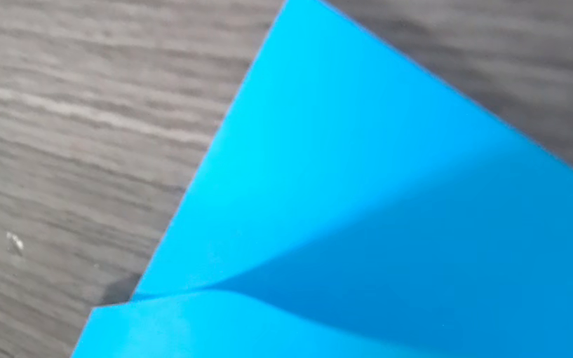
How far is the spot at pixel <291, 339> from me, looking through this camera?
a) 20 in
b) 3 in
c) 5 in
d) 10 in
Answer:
b
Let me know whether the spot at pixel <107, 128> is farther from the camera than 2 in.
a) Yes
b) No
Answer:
a
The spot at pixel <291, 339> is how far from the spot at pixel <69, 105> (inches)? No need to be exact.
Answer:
2 in
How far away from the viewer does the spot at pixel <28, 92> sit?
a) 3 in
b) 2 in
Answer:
a
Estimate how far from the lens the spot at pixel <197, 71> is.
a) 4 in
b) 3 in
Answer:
b
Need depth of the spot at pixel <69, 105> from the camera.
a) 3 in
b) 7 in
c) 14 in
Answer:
a
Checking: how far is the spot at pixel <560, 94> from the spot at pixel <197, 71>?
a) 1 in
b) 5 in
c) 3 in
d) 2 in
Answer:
d
